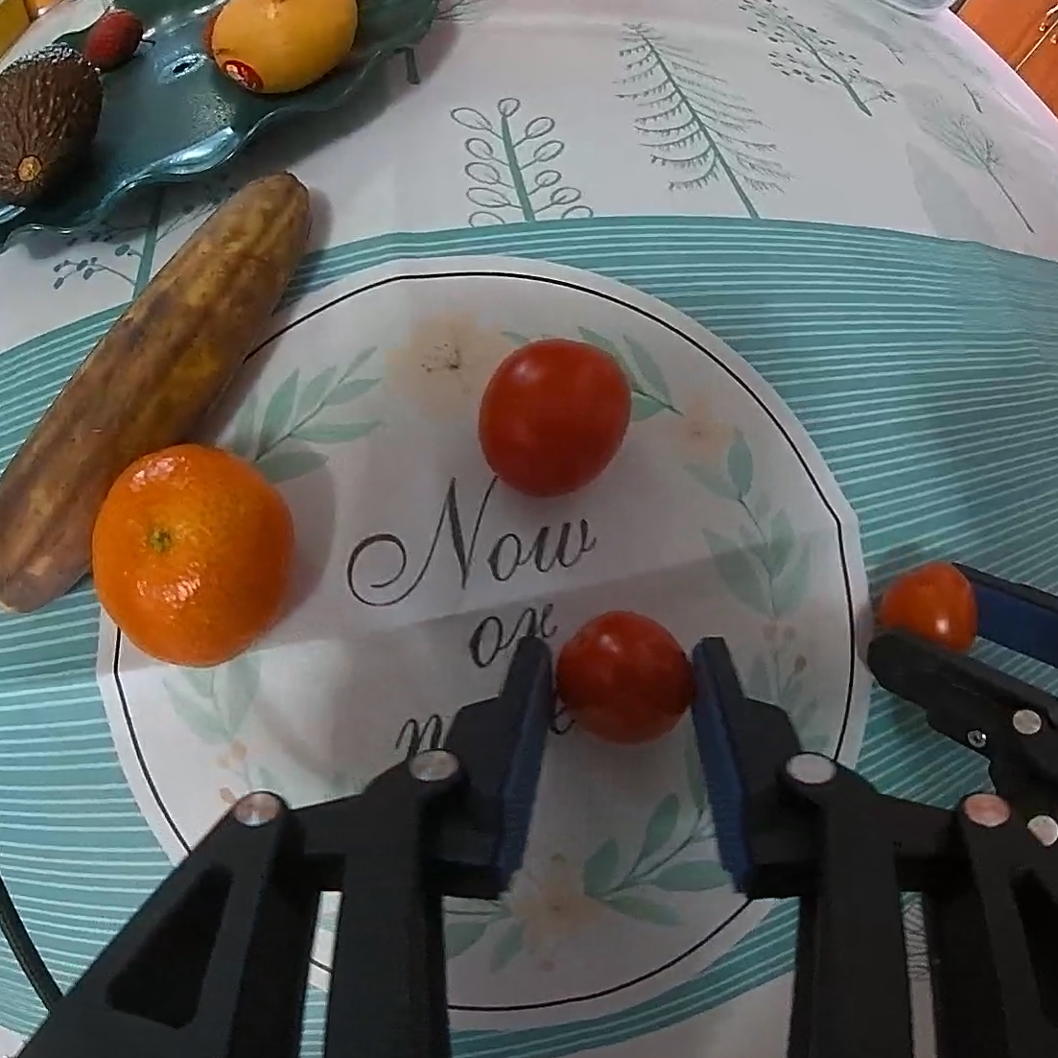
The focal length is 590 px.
### Does a push to the right in the image carry the larger tomato at pixel x=554, y=417 away from or toward the browned banana?
away from

### Tap the browned banana on its side farthest from the small red tomato at pixel x=627, y=674. Does it scoot right or left as the camera sees it?
right

